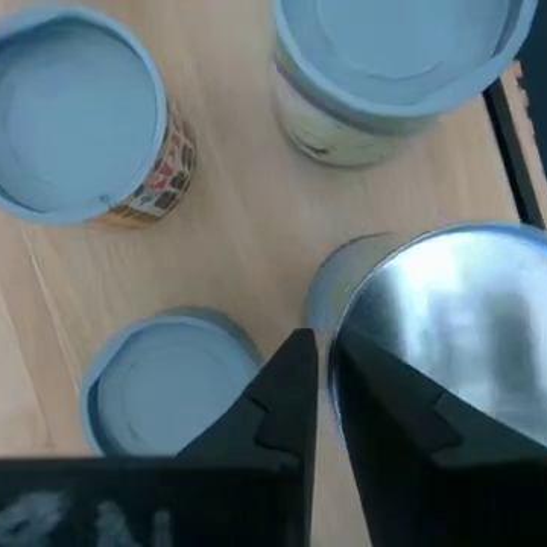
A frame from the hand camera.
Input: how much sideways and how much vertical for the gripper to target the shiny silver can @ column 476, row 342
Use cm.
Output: right: 3.3 cm, up: 0.3 cm
